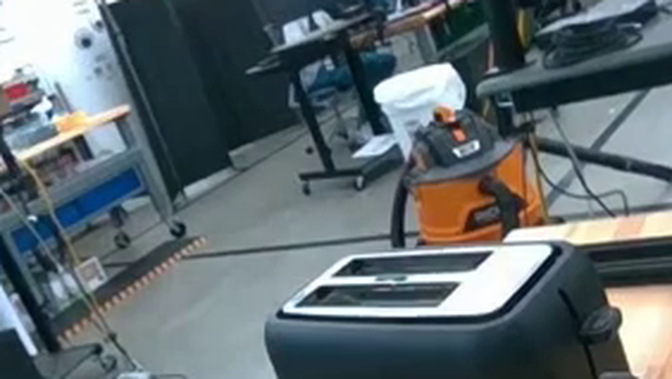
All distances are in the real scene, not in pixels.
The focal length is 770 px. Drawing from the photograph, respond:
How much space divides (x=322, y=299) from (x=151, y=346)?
10.045ft

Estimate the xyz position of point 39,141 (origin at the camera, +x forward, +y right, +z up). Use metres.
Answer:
(4.334, -1.676, 0.263)

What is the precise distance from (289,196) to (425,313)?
458.6cm

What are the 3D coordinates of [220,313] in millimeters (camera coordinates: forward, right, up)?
(3556, -544, -582)

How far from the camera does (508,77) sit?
1.319m

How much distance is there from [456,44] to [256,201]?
166.1cm

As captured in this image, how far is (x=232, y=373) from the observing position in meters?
2.927

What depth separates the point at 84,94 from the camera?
5404 millimetres

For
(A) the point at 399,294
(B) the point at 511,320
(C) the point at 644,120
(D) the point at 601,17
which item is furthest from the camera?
(C) the point at 644,120

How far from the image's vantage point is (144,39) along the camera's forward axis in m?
5.395

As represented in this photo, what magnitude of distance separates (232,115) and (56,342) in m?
2.564

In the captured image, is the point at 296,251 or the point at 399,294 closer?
the point at 399,294

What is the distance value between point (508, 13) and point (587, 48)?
139 mm

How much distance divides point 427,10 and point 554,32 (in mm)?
3639

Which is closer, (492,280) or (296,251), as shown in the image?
(492,280)

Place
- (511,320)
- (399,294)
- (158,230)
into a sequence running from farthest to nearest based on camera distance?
(158,230) > (399,294) > (511,320)

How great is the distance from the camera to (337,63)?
5.260 m

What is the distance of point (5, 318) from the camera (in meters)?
3.101

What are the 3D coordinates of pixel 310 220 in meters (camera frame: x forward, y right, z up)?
(4.397, -0.148, -0.184)

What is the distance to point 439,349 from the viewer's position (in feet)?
1.535

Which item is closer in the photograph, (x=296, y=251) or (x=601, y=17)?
(x=601, y=17)

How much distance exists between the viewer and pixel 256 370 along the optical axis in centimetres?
286.9

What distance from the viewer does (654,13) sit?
1313mm
